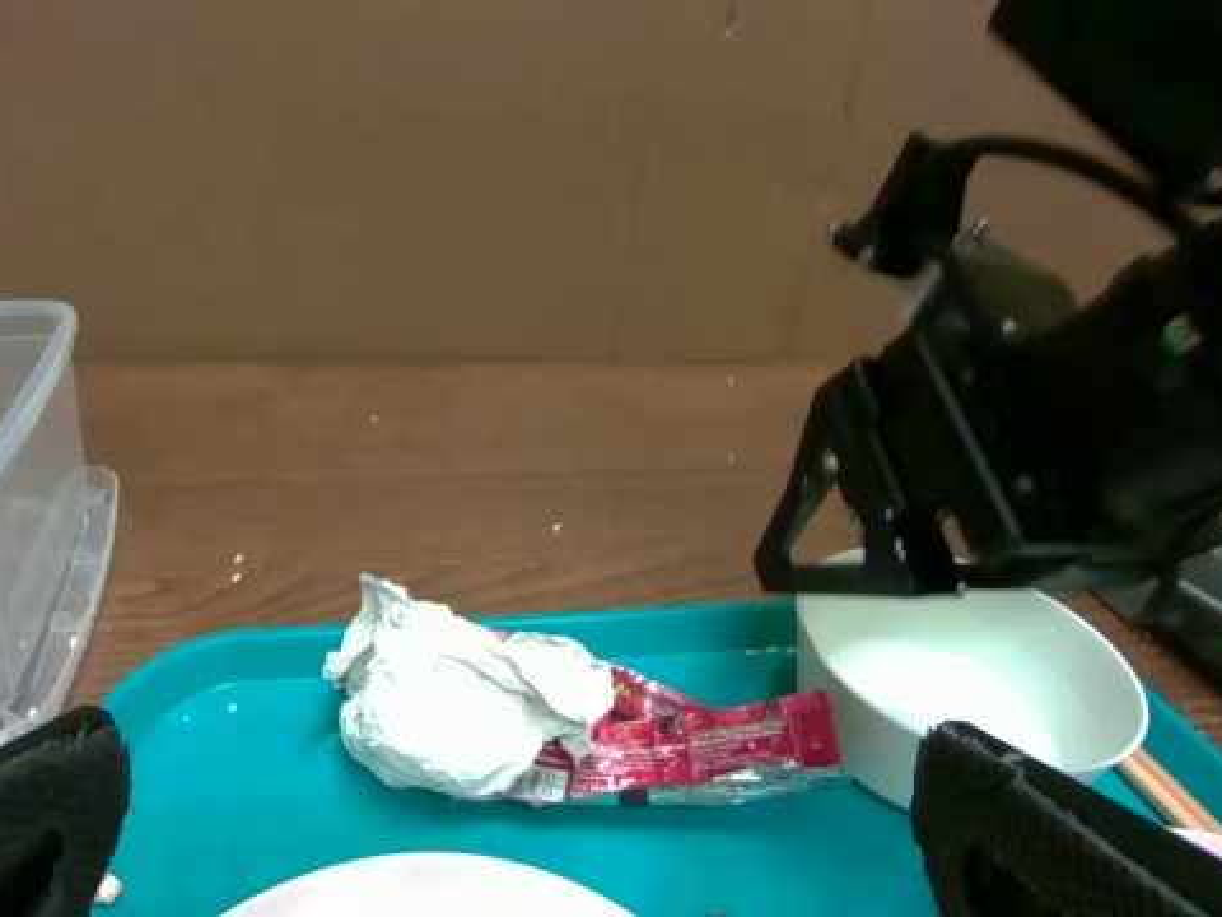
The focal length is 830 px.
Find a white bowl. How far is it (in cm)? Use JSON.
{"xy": [983, 658], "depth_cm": 32.5}
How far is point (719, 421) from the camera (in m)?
0.562
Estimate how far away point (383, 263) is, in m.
0.577
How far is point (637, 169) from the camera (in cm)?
57.0
